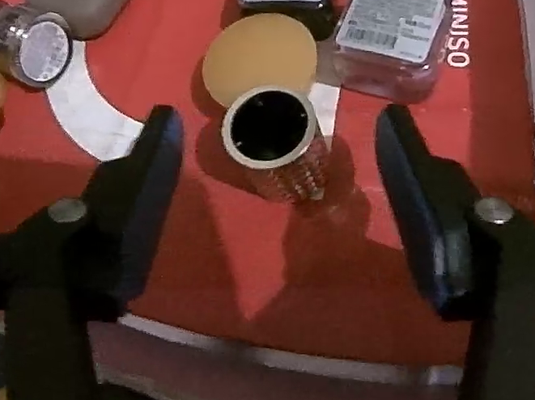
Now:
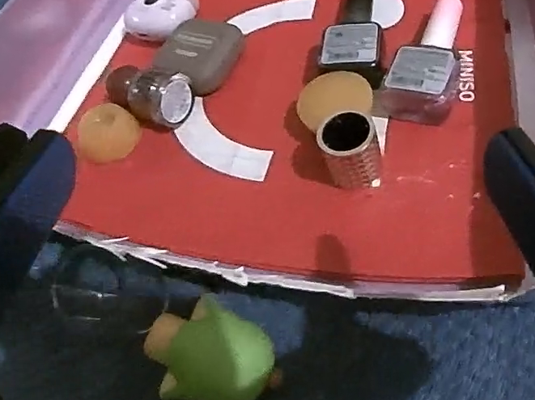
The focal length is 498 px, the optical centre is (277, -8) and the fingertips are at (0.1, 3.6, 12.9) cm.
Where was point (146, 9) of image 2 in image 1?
out of view
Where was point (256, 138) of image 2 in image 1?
[149, 108]
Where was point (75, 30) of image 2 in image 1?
out of view
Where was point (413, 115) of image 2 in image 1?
[378, 86]
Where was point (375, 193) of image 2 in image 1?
[317, 211]
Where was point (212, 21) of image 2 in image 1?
out of view
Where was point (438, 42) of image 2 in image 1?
out of view
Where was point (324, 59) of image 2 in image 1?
out of view
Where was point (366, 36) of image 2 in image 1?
out of view
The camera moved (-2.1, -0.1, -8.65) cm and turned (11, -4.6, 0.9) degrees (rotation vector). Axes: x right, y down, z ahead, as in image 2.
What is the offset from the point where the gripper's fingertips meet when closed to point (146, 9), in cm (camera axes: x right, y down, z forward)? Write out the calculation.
Match in image 1: out of view, so can't triangulate
Depth by eye ≈ 32.4 cm
Right of the camera ≈ -8.8 cm
Down from the camera ≈ 1.1 cm
From the fingertips = (right, down, depth) − fingertips = (-8.8, 1.1, 32.4) − (0.1, 3.6, 12.9) = (-8.9, -2.5, 19.5) cm
Between the fingers? no
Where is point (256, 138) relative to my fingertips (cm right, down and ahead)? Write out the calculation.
Match in image 1: (149, 108)
Lens distortion: small
Without the rotation = (149, 108) rotated by (-11, 4.6, -0.9) degrees = (187, 214)
Shift in y = 214 − 138 = 76 px
Pixels from centre = 214 − (-8) = 222 px
Depth = (focal length × move down − pixels from centre × move ahead) / shift = (498 × (-0.1) − 222 × (-8.65)) / 76 = (-49.8 − (-1920.3)) / 76 = 1870.5 / 76 = 24.6 cm
Right of the camera ≈ -1.1 cm
Down from the camera ≈ 7.5 cm
From the fingertips = (right, down, depth) − fingertips = (-1.1, 7.5, 24.6) − (0.1, 3.6, 12.9) = (-1.2, 3.9, 11.7) cm
Between the fingers? no
